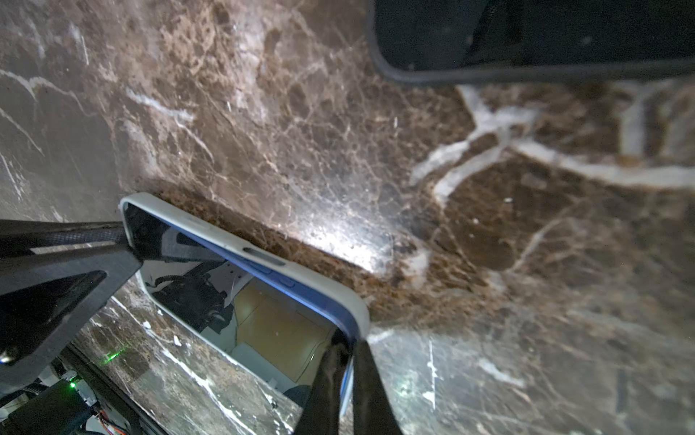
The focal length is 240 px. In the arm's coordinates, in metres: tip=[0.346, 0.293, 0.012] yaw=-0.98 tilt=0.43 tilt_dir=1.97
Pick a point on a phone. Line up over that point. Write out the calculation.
Phone: at (433, 41)
Going straight down, the gripper lands at: (359, 324)
Gap right in the image ≈ 0.019 m
Gap up in the image ≈ 0.097 m
Image right, in the arm's axes = (cos(yaw), sin(yaw)) = (cos(-0.98), sin(-0.98)) = (0.557, -0.830)
Image up, in the arm's axes = (-sin(yaw), cos(yaw)) = (0.830, 0.557)
Move = gap right × image right + gap up × image up = 0.019 × (0.557, -0.830) + 0.097 × (0.830, 0.557) = (0.091, 0.038) m
Goal = tip + move = (0.346, 0.293) + (0.091, 0.038) = (0.437, 0.331) m
Length of the move = √(0.091² + 0.038²) = 0.099 m
Already lined up (within 0.02 m)? 0.099 ≥ 0.02, so no
